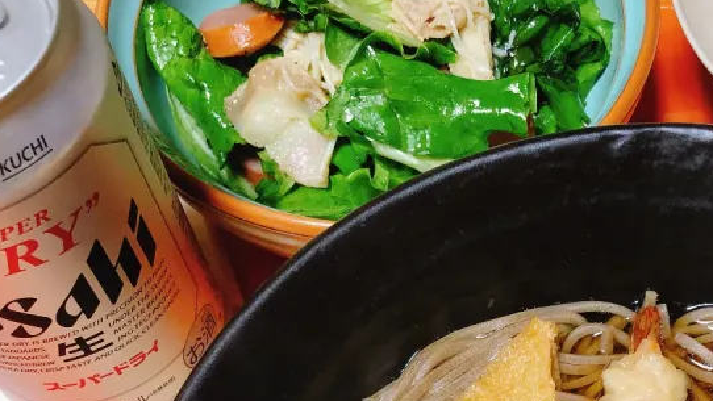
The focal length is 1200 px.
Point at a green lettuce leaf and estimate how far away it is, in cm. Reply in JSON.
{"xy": [425, 109], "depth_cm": 31.1}
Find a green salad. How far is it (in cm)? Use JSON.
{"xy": [368, 58], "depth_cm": 32.1}
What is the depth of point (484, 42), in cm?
32.8
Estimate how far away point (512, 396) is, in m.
0.27
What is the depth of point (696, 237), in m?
0.27
